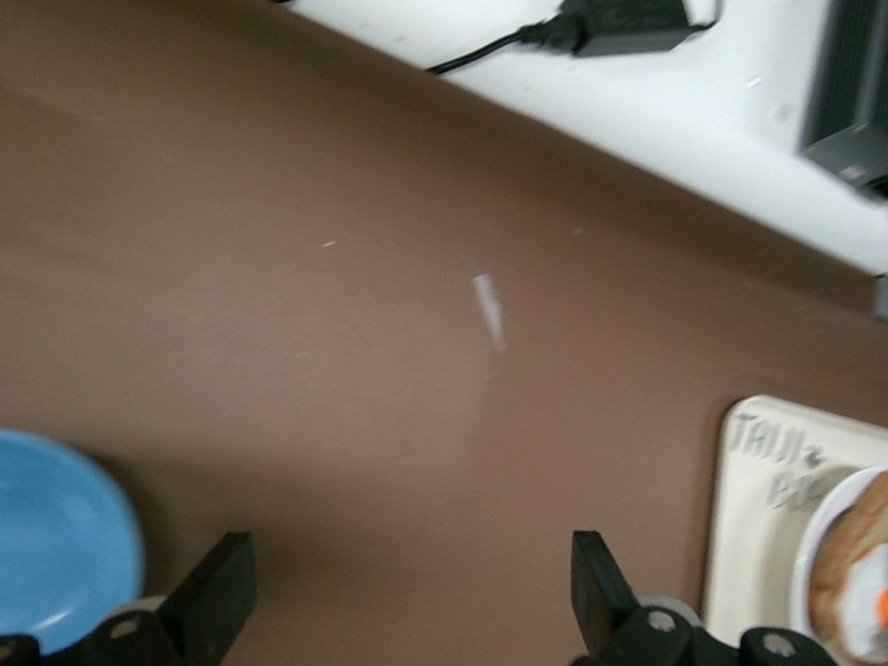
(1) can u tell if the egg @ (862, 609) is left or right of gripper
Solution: Right.
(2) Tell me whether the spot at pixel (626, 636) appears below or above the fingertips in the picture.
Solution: Below.
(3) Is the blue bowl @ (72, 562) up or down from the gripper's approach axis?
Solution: Down.
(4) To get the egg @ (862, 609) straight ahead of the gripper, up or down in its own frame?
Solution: Down.
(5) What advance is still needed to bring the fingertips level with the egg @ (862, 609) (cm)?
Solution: Around 23.4 cm.
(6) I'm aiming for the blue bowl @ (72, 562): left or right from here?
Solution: Left.
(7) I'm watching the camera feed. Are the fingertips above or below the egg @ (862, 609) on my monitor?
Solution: Above.
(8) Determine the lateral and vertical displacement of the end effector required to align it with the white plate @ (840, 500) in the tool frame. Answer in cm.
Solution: 32.7 cm to the right and 9.1 cm down.
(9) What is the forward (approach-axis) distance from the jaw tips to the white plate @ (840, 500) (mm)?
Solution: Around 260 mm.
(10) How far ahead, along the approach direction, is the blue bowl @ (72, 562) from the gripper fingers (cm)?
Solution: Around 9.7 cm.
